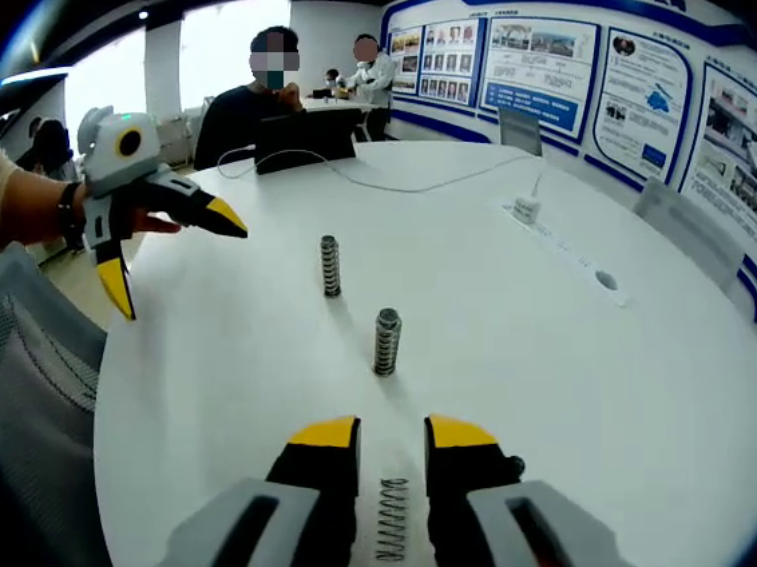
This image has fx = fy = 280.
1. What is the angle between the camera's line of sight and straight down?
50 degrees
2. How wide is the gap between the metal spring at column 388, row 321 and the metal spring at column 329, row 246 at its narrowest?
81 millimetres
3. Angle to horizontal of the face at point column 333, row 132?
69 degrees
